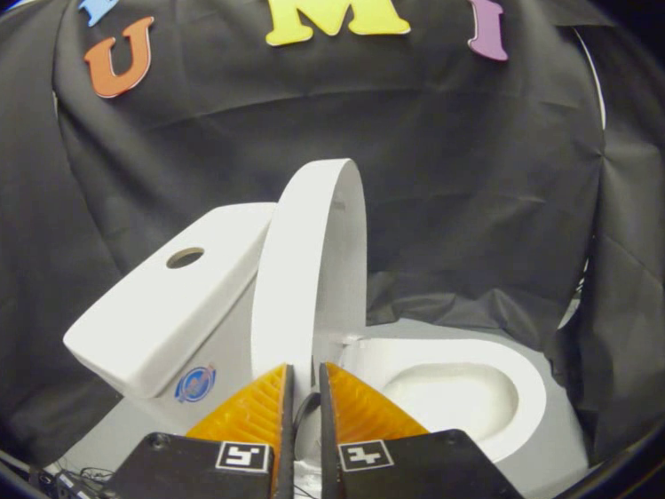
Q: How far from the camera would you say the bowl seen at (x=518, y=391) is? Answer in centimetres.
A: About 39 cm from the camera.
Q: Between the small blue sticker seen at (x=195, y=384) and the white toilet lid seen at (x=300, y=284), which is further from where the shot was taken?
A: I'd go with the small blue sticker.
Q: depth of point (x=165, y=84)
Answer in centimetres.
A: Estimated at 64 cm.
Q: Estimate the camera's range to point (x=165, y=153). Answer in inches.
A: 31 in, roughly.
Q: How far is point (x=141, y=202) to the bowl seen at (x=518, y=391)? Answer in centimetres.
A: 131 cm or so.
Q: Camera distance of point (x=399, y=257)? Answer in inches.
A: Depth: 41 in.
